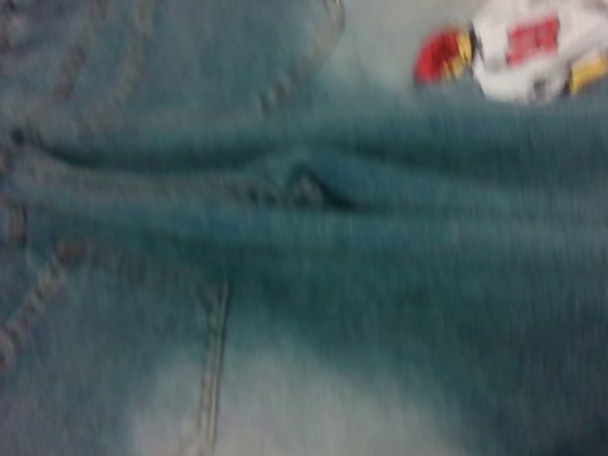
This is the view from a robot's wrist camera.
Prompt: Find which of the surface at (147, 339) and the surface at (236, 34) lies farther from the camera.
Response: I'd go with the surface at (236, 34).

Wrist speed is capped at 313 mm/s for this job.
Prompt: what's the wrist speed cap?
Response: 313 mm/s

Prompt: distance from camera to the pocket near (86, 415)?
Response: 32.4 centimetres from the camera.

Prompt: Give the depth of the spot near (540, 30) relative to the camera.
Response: Close to 28.6 centimetres.

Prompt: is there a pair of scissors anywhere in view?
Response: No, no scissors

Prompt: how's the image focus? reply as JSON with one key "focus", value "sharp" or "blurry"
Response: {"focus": "blurry"}

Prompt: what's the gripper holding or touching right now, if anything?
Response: Can't tell, no gripper visible

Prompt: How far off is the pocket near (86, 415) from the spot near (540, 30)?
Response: The distance is about 23.8 centimetres.

